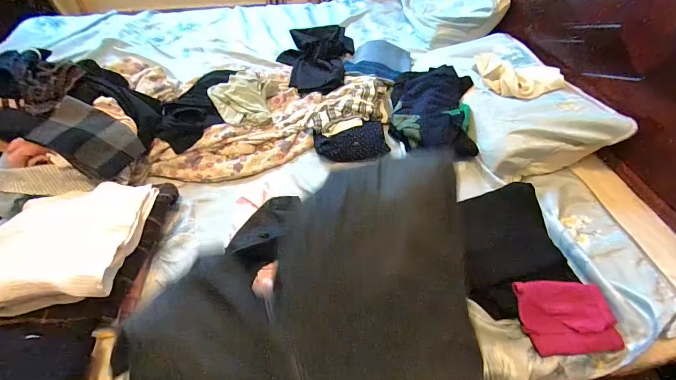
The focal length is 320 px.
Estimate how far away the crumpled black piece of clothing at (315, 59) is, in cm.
120.1
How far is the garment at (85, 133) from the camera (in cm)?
79.3
